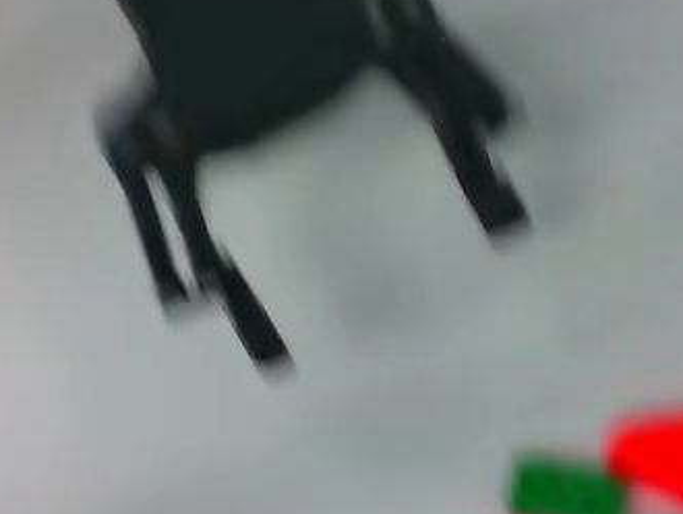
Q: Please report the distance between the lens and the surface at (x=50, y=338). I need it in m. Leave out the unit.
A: 0.427
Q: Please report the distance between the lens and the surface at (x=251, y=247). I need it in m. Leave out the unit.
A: 0.419
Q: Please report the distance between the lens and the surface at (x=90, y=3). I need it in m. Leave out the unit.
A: 0.509
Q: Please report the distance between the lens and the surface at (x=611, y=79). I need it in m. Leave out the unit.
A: 0.406
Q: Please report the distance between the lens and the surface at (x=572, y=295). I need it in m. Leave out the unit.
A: 0.370
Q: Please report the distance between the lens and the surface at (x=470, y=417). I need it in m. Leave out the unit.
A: 0.361
